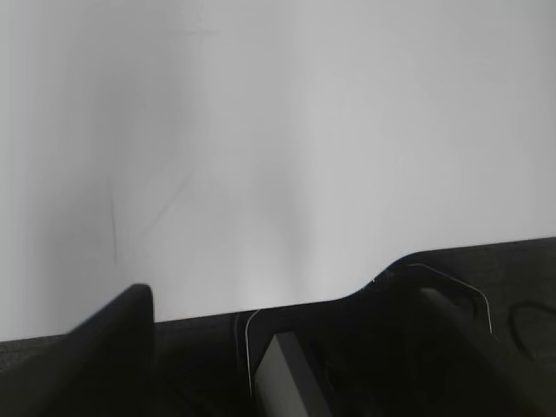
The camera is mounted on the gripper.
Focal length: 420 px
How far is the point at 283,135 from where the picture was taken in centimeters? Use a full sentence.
Looking through the camera, the point at 283,135 is about 27.9 cm away.
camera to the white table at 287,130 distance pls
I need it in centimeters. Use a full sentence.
The white table at 287,130 is at a depth of 28.0 cm.
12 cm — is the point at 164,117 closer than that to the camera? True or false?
False
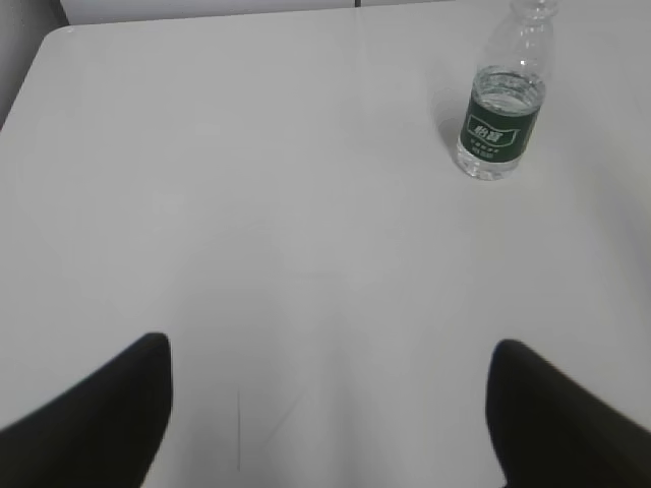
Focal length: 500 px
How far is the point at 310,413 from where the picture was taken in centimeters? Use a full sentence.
Looking through the camera, the point at 310,413 is about 34.7 cm away.
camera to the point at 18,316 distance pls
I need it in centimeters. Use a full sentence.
The point at 18,316 is at a depth of 40.3 cm.
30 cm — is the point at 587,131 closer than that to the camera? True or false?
False
